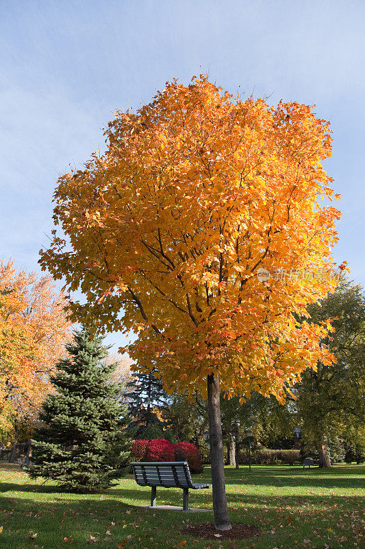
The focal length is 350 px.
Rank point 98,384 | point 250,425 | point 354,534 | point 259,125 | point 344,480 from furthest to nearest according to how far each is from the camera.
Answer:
point 250,425 → point 344,480 → point 98,384 → point 259,125 → point 354,534

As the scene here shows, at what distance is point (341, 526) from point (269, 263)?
4.47 metres

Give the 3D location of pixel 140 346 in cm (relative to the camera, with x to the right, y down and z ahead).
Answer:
(-70, 119, 582)

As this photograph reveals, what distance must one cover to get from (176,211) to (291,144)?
2853 millimetres

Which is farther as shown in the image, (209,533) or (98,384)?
(98,384)

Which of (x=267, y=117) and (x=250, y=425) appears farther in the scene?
(x=250, y=425)

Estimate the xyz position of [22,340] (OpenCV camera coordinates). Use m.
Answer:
(-9.37, 3.86, 20.73)

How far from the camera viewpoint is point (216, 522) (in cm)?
612

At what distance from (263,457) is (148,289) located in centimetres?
3557

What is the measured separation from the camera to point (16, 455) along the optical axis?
38406mm

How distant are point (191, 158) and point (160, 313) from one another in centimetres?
333

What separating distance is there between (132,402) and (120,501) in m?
21.4

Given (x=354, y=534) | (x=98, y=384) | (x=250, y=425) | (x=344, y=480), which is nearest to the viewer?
(x=354, y=534)

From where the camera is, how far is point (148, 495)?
10703mm

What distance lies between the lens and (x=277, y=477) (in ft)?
60.8

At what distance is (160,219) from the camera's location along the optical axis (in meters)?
6.21

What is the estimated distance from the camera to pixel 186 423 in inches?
1298

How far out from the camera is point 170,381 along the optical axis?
604cm

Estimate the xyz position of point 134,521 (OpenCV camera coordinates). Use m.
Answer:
(-0.90, 4.63, 6.67)

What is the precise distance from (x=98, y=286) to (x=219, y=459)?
3888 millimetres

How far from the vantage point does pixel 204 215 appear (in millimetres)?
6070

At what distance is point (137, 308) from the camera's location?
766 cm

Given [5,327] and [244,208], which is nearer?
[244,208]
